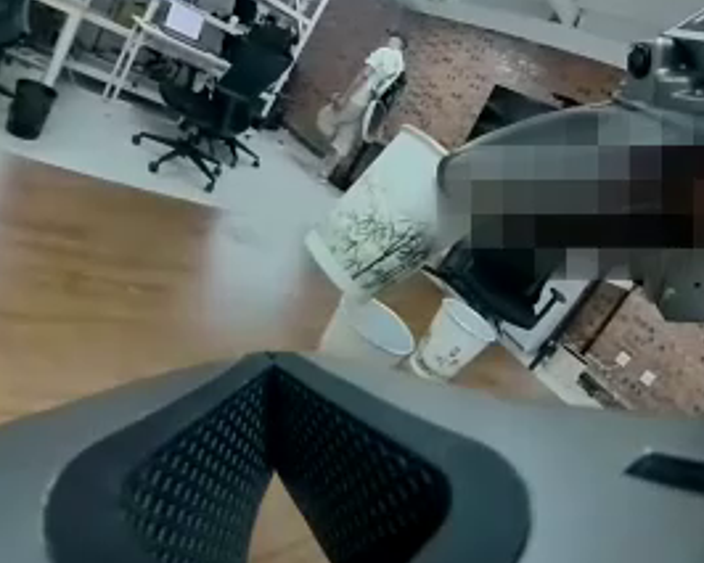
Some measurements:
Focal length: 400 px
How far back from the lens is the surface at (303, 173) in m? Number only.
4.05
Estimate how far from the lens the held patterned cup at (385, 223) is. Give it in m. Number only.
0.20
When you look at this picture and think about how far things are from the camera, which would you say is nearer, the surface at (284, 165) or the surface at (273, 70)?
surface at (273, 70)
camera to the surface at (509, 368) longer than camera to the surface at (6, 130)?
no
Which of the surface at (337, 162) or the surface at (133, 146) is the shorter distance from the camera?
surface at (133, 146)
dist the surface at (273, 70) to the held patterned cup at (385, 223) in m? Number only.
2.45
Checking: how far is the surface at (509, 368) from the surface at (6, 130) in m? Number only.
2.23
